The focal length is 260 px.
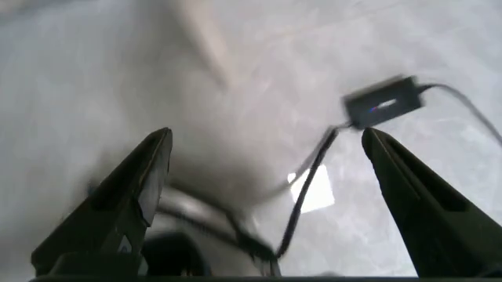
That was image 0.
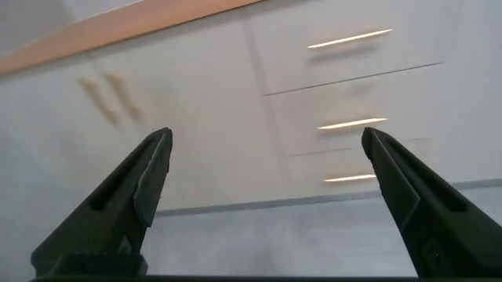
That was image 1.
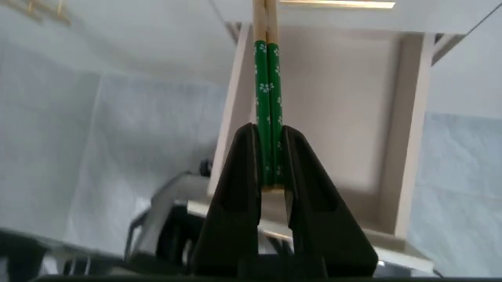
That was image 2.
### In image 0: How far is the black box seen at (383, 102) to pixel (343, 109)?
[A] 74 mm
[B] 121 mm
B

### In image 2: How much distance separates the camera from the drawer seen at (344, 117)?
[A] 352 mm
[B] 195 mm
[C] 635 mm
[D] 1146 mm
C

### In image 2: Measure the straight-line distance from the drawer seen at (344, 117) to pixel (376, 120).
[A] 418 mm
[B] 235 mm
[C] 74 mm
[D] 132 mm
C

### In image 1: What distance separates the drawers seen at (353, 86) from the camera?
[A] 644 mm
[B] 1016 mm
A

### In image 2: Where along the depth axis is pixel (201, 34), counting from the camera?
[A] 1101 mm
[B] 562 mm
B

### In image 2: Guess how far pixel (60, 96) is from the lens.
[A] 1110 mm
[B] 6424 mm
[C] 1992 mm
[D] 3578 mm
A

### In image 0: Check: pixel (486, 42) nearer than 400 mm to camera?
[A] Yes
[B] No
B

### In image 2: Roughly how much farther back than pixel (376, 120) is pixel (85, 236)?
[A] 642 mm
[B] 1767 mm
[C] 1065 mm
A

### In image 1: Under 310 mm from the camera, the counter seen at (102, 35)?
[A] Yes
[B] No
B

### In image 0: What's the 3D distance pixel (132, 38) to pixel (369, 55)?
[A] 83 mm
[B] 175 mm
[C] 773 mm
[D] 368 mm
C

